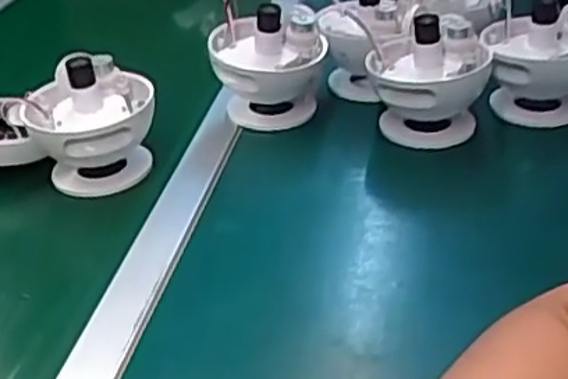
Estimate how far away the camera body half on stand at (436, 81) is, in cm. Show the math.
Edge pixels: (429, 12), (429, 149)
Real size ≈ 13.6 cm
Size in the image = 149 - 12 = 137 px
Focal length ≈ 820 px
Distance = focal length * real size / size in the image = 820 * 13.6 / 137 = 81.4 cm
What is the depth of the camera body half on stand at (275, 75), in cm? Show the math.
Edge pixels: (267, 3), (267, 131)
Real size ≈ 13.5 cm
Size in the image = 131 - 3 = 128 px
Distance = focal length * real size / size in the image = 820 * 13.5 / 128 = 86.5 cm
